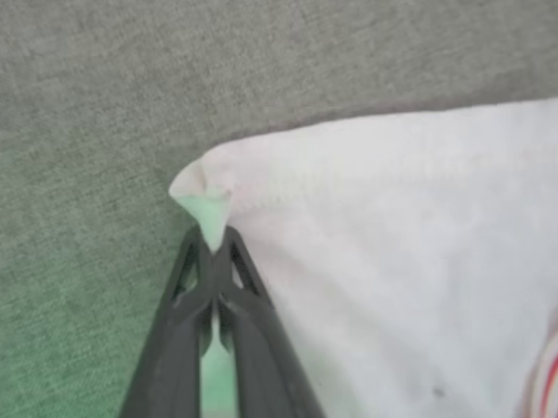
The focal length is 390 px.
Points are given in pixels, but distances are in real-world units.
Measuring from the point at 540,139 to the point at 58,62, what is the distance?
15.8cm

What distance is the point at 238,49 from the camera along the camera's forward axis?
0.397 ft

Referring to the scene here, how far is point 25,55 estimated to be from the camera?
0.350ft

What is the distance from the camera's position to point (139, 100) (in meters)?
0.12

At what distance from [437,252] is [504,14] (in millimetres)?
88

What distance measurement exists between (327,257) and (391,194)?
0.092 feet

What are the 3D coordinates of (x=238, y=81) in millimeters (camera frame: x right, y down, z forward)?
(-13, -41, 121)

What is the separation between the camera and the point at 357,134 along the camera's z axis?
0.12m

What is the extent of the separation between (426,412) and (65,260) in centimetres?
12.0

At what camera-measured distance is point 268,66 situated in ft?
0.40

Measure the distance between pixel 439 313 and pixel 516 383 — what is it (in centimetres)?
3.4

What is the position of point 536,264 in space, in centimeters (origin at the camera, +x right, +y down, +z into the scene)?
(8.2, 1.7, 13.9)

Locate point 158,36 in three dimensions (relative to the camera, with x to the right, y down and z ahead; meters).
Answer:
(-0.038, -0.055, 0.116)

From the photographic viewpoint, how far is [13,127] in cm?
10.7

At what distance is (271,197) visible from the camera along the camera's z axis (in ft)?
0.38

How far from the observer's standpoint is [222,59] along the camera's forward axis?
12.0 cm

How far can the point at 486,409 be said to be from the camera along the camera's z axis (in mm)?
134

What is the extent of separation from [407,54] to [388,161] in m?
0.04
